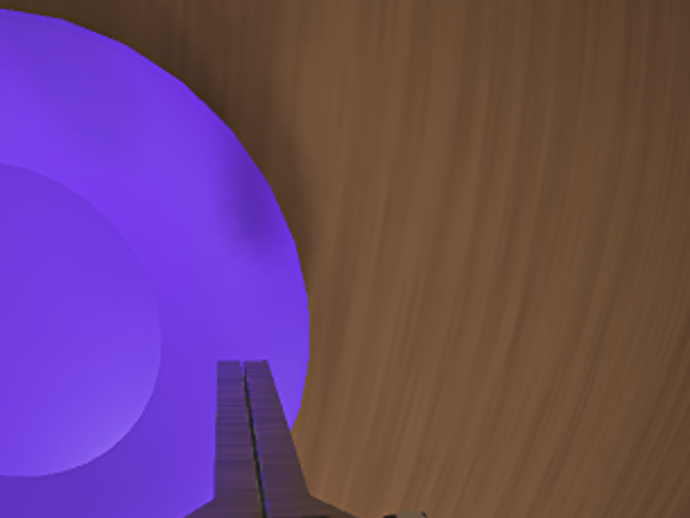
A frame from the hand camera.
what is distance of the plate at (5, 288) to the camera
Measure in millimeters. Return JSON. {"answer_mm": 141}
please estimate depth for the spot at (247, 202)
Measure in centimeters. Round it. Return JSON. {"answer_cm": 14}
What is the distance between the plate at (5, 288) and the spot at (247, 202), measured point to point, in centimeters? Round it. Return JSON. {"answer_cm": 7}
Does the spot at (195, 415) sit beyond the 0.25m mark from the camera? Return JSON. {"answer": false}
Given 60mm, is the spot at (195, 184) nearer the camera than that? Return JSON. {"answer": false}
